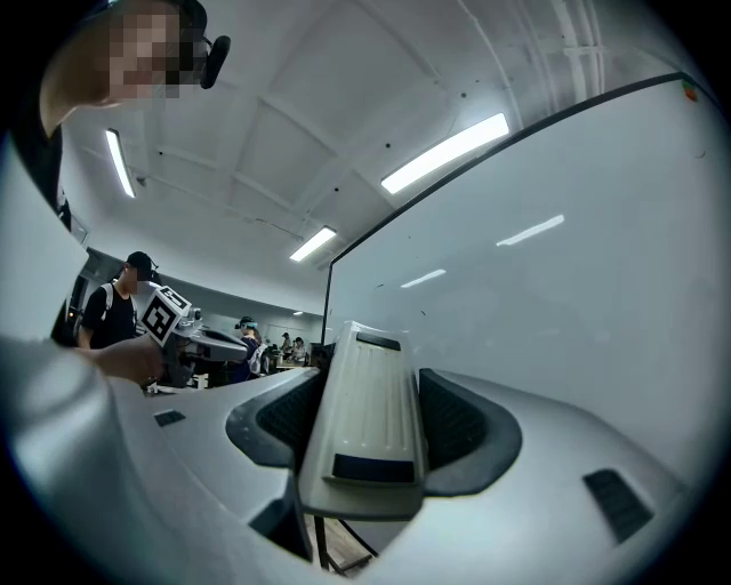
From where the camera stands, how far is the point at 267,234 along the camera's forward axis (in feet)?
12.55

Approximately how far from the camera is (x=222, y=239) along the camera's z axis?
3.15 m

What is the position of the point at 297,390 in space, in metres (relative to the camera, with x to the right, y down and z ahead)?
(-0.031, 0.046, 0.067)

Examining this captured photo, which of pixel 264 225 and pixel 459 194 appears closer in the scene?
pixel 459 194

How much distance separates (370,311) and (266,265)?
440.6cm

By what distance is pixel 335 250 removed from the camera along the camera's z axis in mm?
4353

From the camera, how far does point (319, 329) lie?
555.3cm

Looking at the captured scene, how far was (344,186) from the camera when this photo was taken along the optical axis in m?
2.60

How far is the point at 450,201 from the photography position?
29.1cm

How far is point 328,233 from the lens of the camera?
2.39 m

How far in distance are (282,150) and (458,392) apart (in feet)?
10.16

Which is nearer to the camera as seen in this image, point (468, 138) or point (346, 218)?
point (468, 138)

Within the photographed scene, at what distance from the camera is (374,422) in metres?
0.07

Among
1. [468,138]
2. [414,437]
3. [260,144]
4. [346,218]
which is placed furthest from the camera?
[346,218]

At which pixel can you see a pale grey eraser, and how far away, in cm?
(367, 410), 7.6 cm

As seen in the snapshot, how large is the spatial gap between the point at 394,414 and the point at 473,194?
0.33 m

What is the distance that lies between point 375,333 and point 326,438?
6.2 centimetres

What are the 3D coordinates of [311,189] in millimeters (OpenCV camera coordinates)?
(-965, -1666, 2641)
